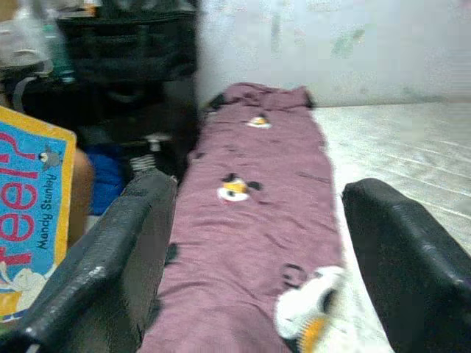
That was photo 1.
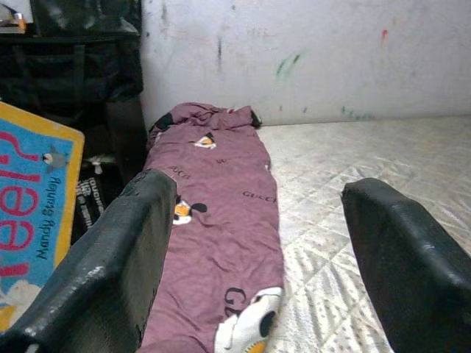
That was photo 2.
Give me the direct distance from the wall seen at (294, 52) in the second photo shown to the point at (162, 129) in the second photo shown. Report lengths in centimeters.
Approximately 69.6 cm

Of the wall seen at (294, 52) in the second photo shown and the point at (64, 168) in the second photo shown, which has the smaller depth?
The point at (64, 168) in the second photo shown

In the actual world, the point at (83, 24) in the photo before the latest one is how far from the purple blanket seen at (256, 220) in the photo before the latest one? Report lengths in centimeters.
Approximately 88.1 cm

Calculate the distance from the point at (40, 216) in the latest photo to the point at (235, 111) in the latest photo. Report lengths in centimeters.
Approximately 119.2 cm

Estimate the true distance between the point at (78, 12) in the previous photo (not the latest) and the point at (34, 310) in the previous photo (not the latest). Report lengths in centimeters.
Approximately 162.6 cm

